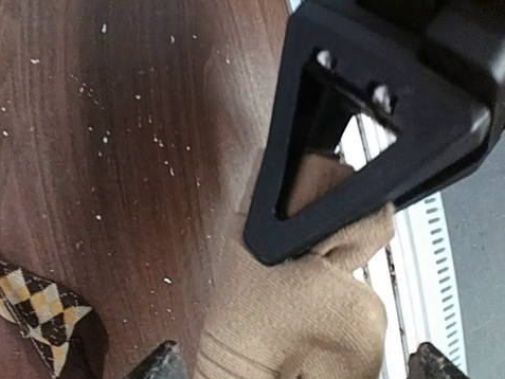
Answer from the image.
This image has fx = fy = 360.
If the argyle sock located at 65,329 is the target, is a leftward correction in the camera view the wrong move?
No.
An arrow drawn on the photo from the bundled tan sock located at 290,353 to the argyle sock located at 65,329 points which way horizontally, left or right?
Left.
